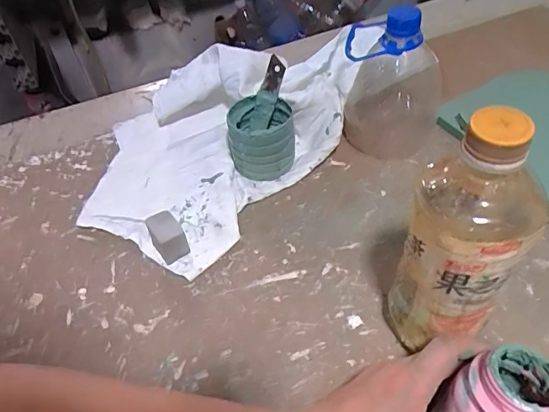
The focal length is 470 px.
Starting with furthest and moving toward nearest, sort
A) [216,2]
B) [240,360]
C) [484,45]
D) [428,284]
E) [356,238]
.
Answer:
[216,2], [484,45], [356,238], [240,360], [428,284]

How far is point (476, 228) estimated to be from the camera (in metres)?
0.24

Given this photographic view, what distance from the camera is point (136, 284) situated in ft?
1.38

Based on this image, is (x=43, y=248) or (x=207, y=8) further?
(x=207, y=8)

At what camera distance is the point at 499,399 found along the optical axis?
0.25 metres

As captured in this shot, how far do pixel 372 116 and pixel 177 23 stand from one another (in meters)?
1.27

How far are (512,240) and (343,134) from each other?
0.28 metres

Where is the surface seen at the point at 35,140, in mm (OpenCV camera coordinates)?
(-294, -80, 575)

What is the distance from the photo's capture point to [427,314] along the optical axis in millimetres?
317

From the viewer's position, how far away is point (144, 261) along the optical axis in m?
0.44

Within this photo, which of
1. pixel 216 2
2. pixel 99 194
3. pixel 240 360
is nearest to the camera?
pixel 240 360

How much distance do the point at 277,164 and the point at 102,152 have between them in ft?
0.71

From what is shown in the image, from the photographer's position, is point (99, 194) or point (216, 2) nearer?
point (99, 194)

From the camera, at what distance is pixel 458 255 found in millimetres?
252

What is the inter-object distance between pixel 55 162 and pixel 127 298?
220 millimetres

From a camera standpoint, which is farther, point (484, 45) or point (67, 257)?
point (484, 45)

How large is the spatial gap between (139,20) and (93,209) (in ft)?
4.09

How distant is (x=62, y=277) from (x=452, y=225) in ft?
1.14

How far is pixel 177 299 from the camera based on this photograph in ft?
1.34

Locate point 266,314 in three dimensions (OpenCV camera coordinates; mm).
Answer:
(-6, 91, 394)

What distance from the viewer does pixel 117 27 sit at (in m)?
1.52

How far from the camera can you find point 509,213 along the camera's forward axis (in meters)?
0.24

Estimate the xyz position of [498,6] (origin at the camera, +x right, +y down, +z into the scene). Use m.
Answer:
(0.331, -0.294, 0.689)
